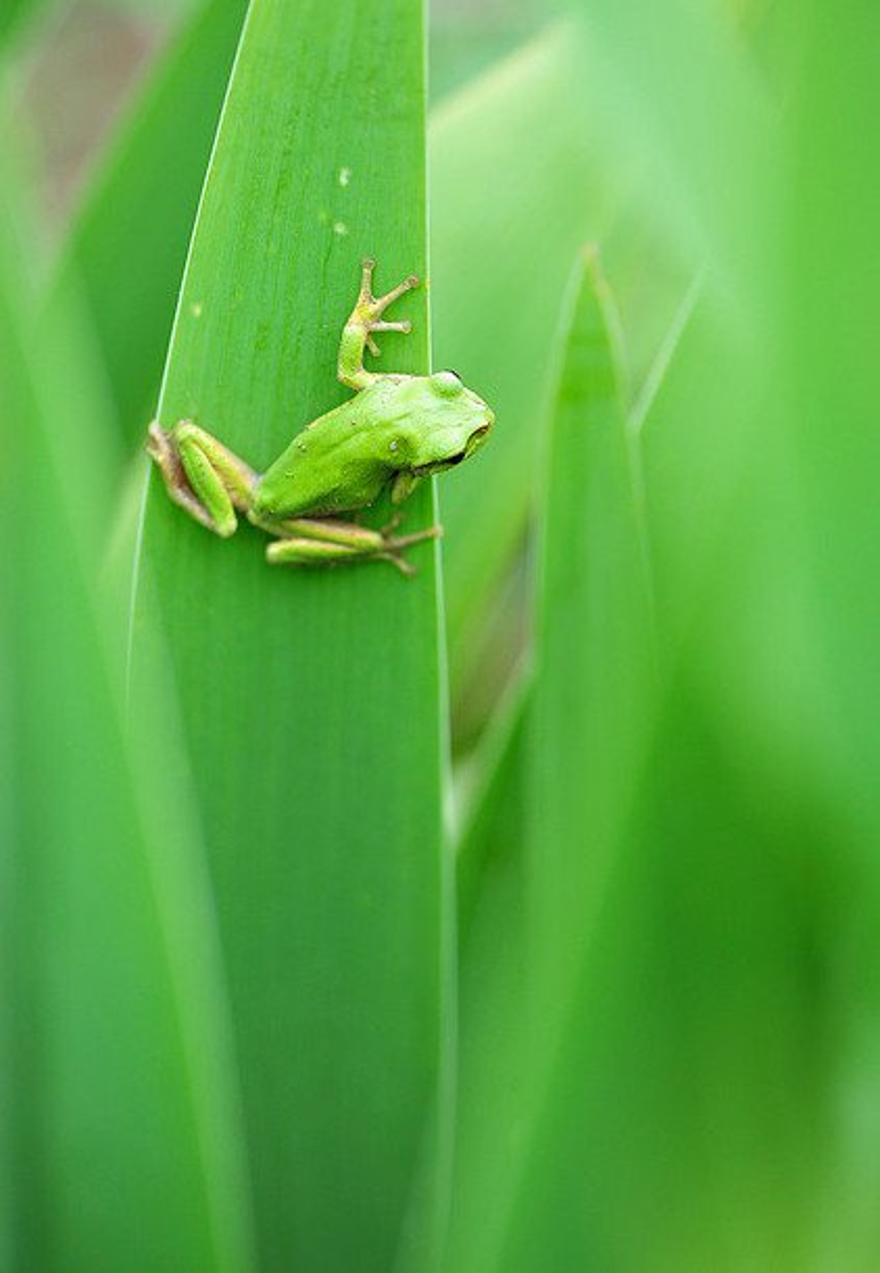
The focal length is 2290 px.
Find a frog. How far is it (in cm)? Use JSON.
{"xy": [334, 457], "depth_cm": 29.6}
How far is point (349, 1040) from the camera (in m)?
0.272
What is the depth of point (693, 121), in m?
0.229
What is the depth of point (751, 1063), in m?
0.238
